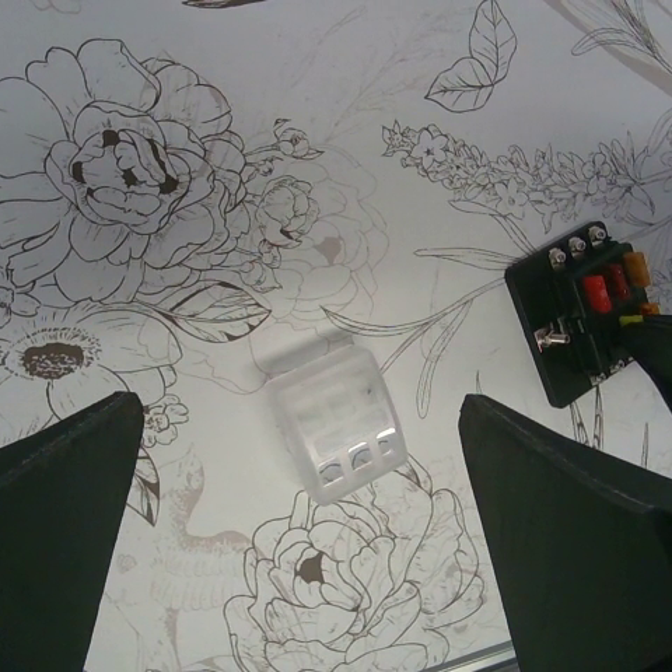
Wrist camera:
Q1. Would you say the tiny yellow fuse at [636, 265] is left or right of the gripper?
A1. right

